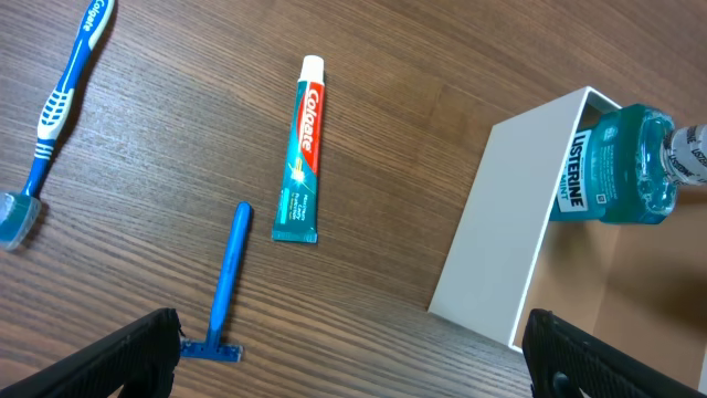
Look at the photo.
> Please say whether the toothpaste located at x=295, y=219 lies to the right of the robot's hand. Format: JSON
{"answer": false}
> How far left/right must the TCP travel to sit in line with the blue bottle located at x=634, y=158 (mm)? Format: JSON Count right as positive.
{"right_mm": 167}
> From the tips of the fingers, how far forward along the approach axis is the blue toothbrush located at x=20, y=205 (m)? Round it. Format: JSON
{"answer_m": 0.13}
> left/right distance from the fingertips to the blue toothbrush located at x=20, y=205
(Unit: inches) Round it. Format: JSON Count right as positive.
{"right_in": -8}
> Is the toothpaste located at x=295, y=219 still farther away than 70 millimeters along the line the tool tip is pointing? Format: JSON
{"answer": true}
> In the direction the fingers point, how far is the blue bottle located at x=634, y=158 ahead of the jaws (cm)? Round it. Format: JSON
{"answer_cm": 13}
